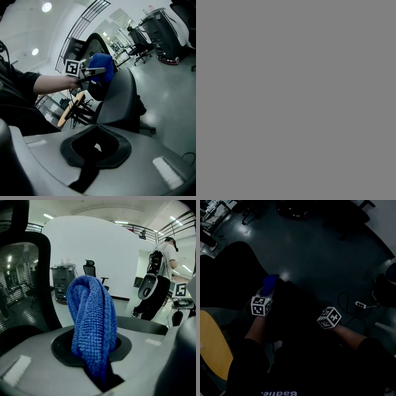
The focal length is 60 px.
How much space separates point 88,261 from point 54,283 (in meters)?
1.085

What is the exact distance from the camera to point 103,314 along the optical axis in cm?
6.8

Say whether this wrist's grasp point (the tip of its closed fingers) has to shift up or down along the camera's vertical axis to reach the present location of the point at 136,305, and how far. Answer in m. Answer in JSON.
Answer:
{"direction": "down", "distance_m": 0.198}

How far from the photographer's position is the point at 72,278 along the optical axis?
1.339 meters

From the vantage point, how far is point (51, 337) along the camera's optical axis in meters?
0.055

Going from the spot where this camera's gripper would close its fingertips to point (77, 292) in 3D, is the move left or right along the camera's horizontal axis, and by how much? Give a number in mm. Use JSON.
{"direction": "left", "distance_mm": 28}

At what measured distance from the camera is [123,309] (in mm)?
1533

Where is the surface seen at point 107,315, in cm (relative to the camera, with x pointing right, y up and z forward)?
(1.2, -2.1, 6.7)

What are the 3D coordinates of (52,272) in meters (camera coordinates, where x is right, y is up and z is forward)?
(-1.090, 0.639, 1.069)

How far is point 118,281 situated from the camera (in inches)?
66.01

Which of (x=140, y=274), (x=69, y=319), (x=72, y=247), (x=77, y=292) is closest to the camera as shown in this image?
(x=77, y=292)

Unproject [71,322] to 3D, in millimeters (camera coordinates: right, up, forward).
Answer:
(-499, -490, 1001)

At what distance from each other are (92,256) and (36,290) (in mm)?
1743

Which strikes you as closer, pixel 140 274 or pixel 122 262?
pixel 122 262

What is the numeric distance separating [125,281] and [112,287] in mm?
440

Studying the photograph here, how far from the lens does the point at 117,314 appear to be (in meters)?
1.334

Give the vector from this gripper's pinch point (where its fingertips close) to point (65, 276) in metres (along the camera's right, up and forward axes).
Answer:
(-0.726, 0.556, 1.015)

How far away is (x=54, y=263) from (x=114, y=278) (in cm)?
208.4

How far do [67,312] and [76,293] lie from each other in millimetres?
1355

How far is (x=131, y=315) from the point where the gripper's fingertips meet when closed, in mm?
1520

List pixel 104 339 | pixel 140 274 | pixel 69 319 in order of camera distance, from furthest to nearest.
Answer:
pixel 140 274 → pixel 69 319 → pixel 104 339

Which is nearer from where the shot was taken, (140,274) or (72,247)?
(72,247)

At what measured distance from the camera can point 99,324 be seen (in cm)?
6.3

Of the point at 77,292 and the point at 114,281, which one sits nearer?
the point at 77,292

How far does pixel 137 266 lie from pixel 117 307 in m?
1.297

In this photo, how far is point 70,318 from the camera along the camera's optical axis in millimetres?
1077

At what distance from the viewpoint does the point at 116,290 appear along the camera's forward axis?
71.56 inches
